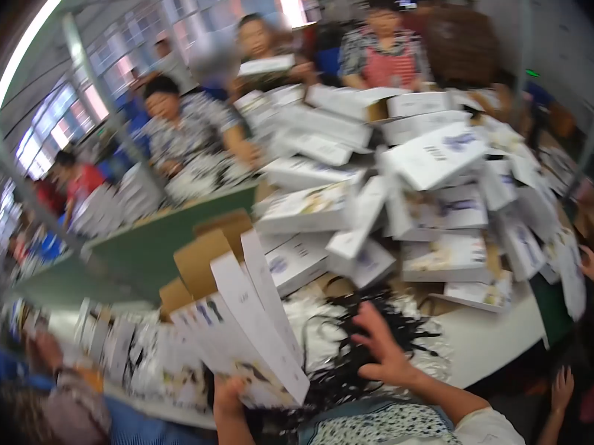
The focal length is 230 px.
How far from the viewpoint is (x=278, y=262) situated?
546 mm

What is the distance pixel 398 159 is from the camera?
0.348 metres

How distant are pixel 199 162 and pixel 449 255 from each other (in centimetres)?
106.4

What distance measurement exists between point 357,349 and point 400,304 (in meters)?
0.144

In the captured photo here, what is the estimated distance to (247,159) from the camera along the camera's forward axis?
2.757 feet

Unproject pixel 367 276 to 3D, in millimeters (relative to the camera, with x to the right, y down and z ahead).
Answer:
(152, 117, 466)

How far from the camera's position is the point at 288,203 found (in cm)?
50.2

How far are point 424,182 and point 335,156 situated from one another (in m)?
0.220

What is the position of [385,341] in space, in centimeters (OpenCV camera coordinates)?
(12.8, 17.5, 28.3)

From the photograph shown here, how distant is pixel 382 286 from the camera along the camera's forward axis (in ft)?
1.575

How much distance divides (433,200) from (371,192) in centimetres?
14.4

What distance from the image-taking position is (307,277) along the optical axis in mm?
534

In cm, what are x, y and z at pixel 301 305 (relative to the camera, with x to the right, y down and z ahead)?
(0.8, 18.5, 48.6)

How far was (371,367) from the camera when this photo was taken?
0.250m

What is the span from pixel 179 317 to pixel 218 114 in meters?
0.945

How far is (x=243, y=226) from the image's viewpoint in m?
0.292

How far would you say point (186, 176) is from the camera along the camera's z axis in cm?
101.1

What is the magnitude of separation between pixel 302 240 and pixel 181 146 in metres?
0.947
